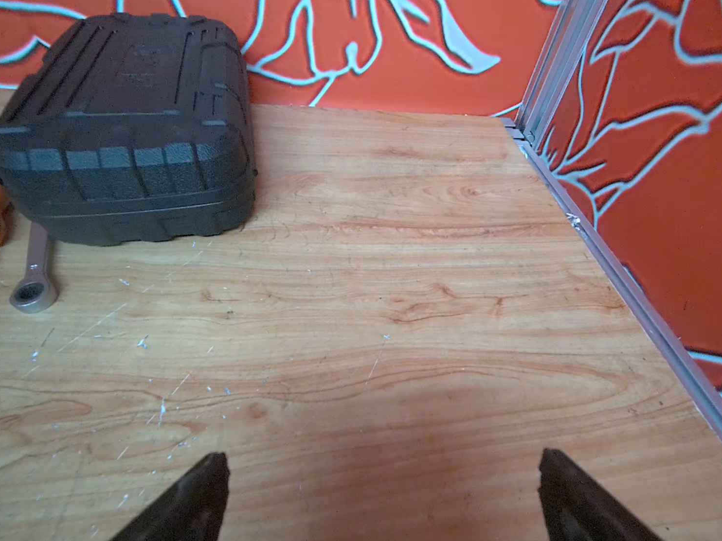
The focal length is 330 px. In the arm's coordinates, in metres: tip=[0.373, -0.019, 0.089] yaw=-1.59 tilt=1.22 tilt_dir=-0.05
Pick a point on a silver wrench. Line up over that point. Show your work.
Silver wrench: at (35, 291)
Where the gripper would land: (372, 520)
Offset right in the image ≈ -0.205 m
Offset up in the image ≈ 0.099 m
Image right, in the arm's axes = (cos(yaw), sin(yaw)) = (cos(-1.59), sin(-1.59)) = (-0.019, -1.000)
Image up, in the arm's axes = (-sin(yaw), cos(yaw)) = (1.000, -0.019)
Move = offset right * image right + offset up * image up = -0.205 * (-0.019, -1.000) + 0.099 * (1.000, -0.019) = (0.103, 0.203) m
Goal = tip + move = (0.373, -0.019) + (0.103, 0.203) = (0.476, 0.184) m
Length of the move = sqrt(0.103^2 + 0.203^2) = 0.228 m
Lined up before the move (within 0.02 m)? 0.228 >= 0.02, so no
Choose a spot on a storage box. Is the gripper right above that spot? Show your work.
Storage box: at (123, 149)
Where the gripper would land: (372, 520)
Offset right in the image ≈ -0.152 m
Offset up in the image ≈ 0.150 m
Image right, in the arm's axes = (cos(yaw), sin(yaw)) = (cos(-1.59), sin(-1.59)) = (-0.019, -1.000)
Image up, in the arm's axes = (-sin(yaw), cos(yaw)) = (1.000, -0.019)
Move = offset right * image right + offset up * image up = -0.152 * (-0.019, -1.000) + 0.150 * (1.000, -0.019) = (0.153, 0.149) m
Goal = tip + move = (0.373, -0.019) + (0.153, 0.149) = (0.526, 0.130) m
Length of the move = sqrt(0.153^2 + 0.149^2) = 0.214 m
Lined up (within 0.02 m)? 0.214 >= 0.02, so no
